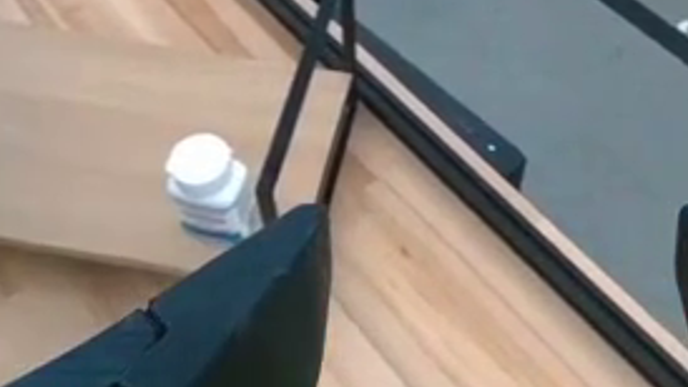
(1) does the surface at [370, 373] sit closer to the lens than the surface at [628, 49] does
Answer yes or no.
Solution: Yes.
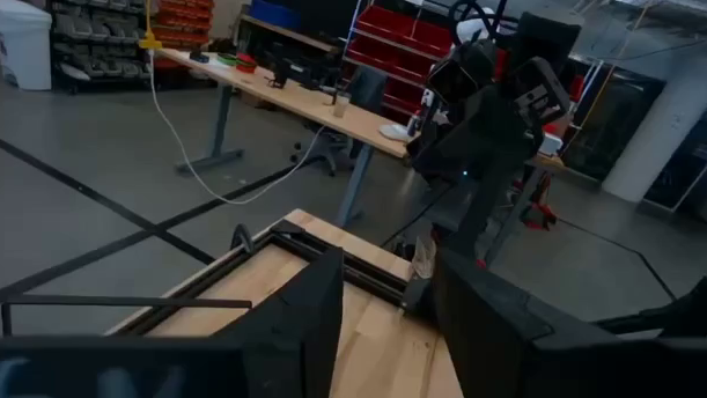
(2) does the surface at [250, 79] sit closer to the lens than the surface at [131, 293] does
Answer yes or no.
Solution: No.
